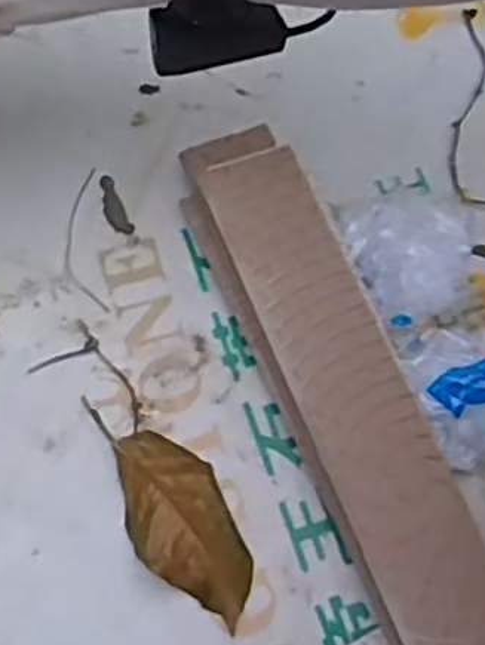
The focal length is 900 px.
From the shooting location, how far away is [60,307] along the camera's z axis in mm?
550

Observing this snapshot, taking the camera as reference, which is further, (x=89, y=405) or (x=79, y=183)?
(x=79, y=183)

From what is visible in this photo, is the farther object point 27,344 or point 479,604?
point 27,344

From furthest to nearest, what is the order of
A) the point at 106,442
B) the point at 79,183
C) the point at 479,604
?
the point at 79,183 → the point at 106,442 → the point at 479,604

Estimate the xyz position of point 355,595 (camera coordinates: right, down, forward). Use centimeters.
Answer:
(6.2, 14.9, 49.1)

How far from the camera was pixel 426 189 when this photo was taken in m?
0.587

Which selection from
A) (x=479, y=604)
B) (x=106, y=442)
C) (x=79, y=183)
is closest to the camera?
(x=479, y=604)

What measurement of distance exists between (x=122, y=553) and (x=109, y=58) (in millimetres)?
332

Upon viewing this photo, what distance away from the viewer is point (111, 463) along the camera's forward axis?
51.0cm

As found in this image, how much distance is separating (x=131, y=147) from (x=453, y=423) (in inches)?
10.81

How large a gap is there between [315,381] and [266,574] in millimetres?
110

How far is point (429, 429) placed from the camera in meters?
0.485

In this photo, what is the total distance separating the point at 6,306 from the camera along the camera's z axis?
0.549 metres

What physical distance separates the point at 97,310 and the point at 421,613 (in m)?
0.256

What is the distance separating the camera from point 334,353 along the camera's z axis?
1.657 ft

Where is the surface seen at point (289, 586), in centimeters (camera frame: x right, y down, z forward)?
(2.6, 14.5, 49.3)

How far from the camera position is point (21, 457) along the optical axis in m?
0.513

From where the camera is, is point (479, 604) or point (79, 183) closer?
point (479, 604)

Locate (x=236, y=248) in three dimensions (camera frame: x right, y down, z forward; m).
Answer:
(-0.003, -0.043, 0.527)

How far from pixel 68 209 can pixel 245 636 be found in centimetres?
28.3

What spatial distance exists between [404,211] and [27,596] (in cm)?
31.3

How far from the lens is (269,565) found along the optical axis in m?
0.498

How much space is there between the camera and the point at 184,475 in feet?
1.646
